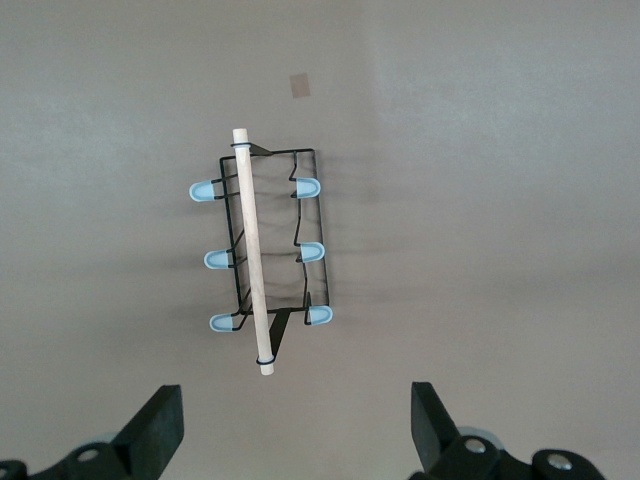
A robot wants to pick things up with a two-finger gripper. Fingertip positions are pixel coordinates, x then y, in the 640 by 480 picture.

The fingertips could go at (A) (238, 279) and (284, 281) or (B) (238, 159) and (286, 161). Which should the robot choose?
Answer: A

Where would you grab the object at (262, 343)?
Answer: [[242, 253], [275, 253]]

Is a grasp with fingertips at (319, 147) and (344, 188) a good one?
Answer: No

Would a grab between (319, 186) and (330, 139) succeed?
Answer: No

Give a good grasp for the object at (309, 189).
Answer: [[306, 206], [307, 168]]

